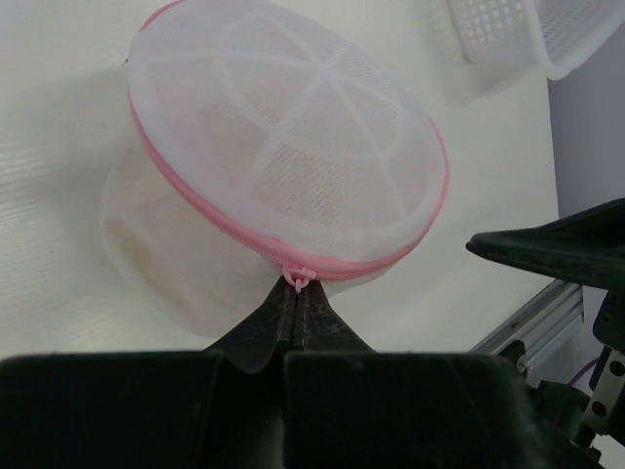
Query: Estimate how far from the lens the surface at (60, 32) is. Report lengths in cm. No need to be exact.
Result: I'd estimate 24 cm.
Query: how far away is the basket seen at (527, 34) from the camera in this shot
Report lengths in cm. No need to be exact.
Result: Estimated at 37 cm.
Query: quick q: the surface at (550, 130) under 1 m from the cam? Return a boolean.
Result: true
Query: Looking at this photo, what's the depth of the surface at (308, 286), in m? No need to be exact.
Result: The depth is 0.13 m.
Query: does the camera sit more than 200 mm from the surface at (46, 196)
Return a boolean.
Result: true
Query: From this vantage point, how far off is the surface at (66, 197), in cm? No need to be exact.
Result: The camera is 25 cm from the surface at (66, 197).
